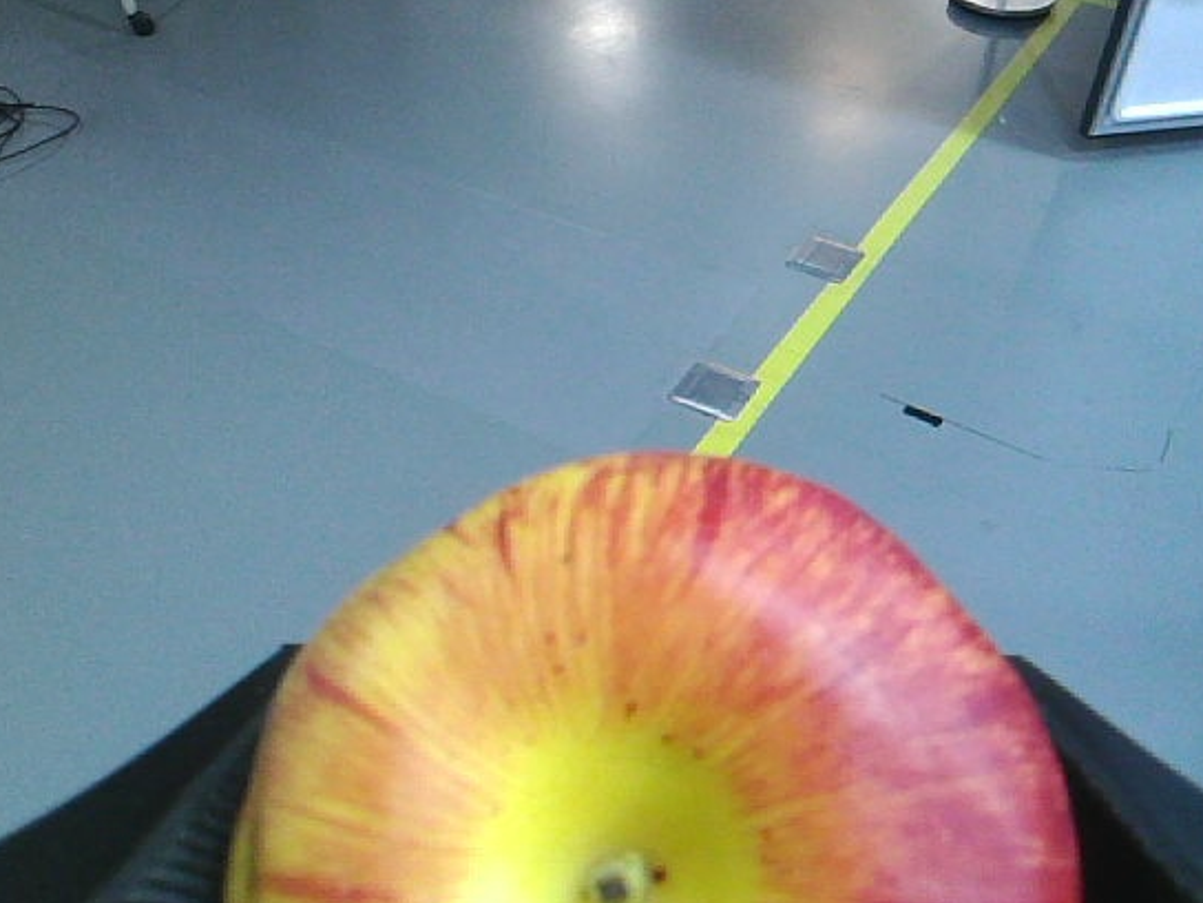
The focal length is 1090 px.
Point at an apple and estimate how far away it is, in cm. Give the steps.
Position in the image: (664, 760)
Opposite edges: (259, 738), (1047, 738)
Size in pixels = 1047 − 259 = 788 px
Actual size ≈ 6.6 cm
Depth = focal length × actual size ÷ size in pixels = 1090 × 6.6 ÷ 788 = 9.1 cm
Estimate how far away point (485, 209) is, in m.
2.188
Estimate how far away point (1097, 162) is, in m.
2.341
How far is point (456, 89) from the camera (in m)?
2.551
